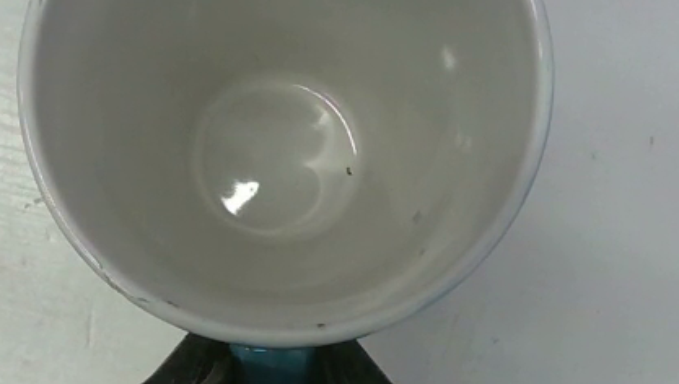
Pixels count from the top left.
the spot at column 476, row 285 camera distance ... 23.2cm
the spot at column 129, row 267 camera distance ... 10.8cm
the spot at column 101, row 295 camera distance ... 21.3cm
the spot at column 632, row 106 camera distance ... 24.3cm
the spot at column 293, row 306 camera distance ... 12.1cm
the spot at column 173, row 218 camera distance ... 13.6cm
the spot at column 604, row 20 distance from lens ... 24.3cm
